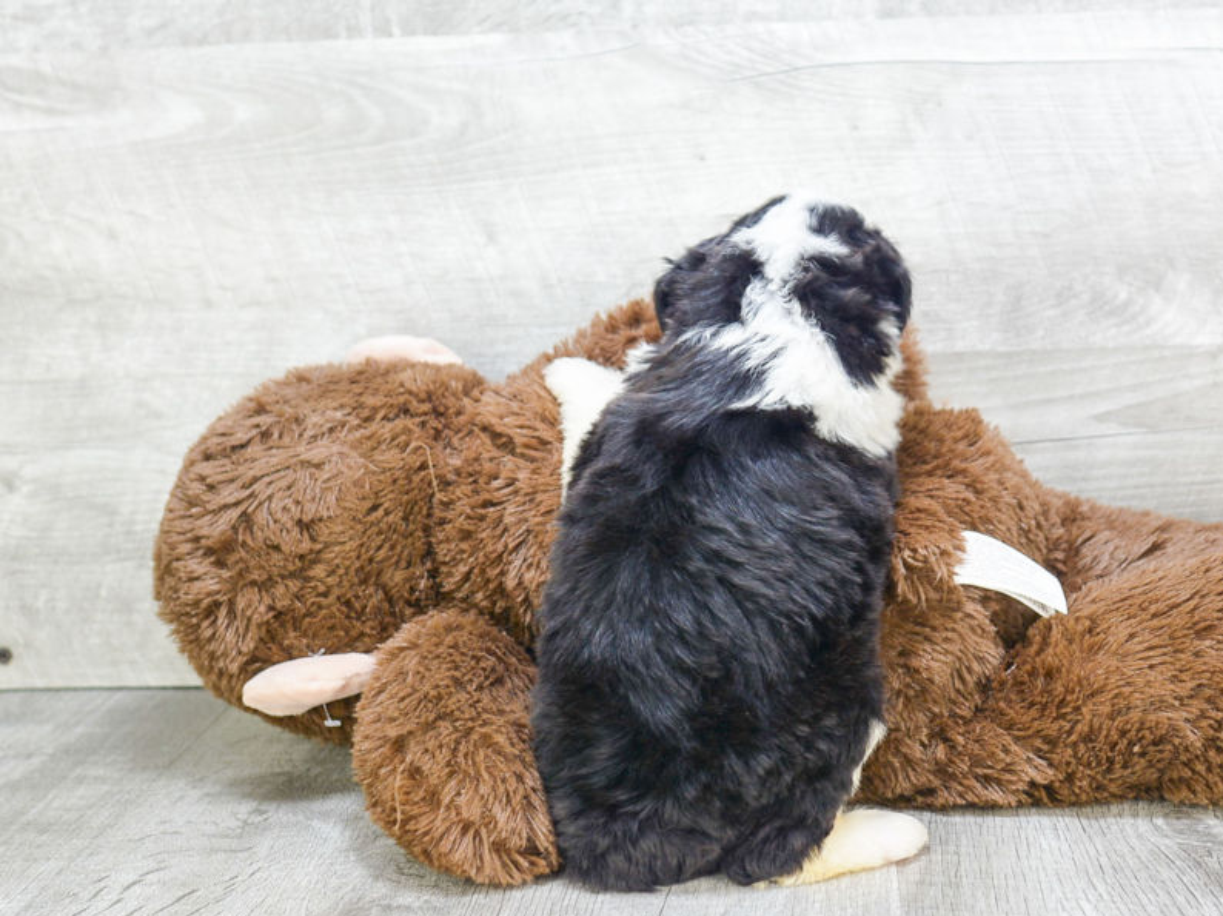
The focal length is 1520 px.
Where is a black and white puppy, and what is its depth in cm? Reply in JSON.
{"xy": [730, 565], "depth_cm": 52.5}
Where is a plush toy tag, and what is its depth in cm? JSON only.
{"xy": [1009, 575], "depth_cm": 58.2}
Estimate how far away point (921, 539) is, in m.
0.57
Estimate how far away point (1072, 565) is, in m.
0.64
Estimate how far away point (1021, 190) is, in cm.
66.8
